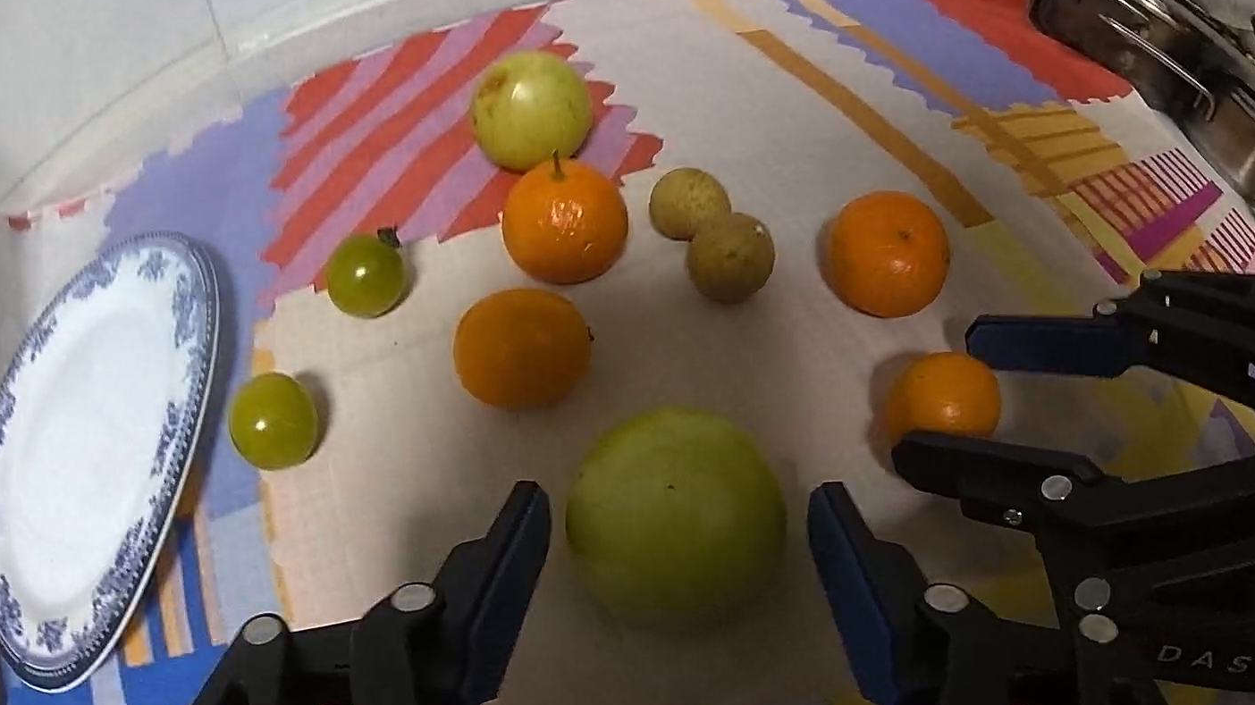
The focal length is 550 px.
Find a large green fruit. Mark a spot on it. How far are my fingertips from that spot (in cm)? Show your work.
Where the fingertips would meet: at (677, 495), depth ≈ 13.1 cm
Large green fruit: at (677, 501), depth ≈ 9.9 cm
Forward = object depth − fingertip depth = 9.9 − 13.1 = -3.2 cm
Right of the fingertips ≈ 0.0 cm
Down from the fingertips ≈ -0.7 cm
Straight-line distance = √(forward² + right² + down²) = √((-3.2)² + 0.0² + (-0.7)²) = 3.3 cm
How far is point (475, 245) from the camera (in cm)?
18.9
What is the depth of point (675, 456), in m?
0.103
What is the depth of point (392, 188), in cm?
20.7
